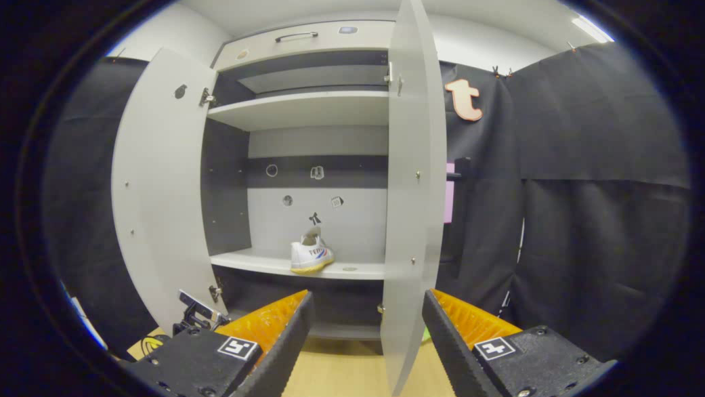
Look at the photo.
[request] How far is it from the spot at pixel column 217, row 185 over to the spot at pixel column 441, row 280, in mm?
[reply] The estimated distance from the spot at pixel column 441, row 280 to the spot at pixel column 217, row 185 is 1097 millimetres.
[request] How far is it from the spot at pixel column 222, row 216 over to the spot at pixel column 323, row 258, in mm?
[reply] The estimated distance from the spot at pixel column 323, row 258 to the spot at pixel column 222, row 216 is 356 millimetres.
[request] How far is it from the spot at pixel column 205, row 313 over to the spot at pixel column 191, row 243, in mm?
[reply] The estimated distance from the spot at pixel column 191, row 243 to the spot at pixel column 205, row 313 is 216 millimetres.
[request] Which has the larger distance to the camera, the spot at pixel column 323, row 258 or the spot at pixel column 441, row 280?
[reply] Of the spot at pixel column 323, row 258 and the spot at pixel column 441, row 280, the camera is farther from the spot at pixel column 441, row 280.
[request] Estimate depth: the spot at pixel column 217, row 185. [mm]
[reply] The spot at pixel column 217, row 185 has a depth from the camera of 554 millimetres.
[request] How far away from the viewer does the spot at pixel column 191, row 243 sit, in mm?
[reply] The distance from the camera to the spot at pixel column 191, row 243 is 418 millimetres.
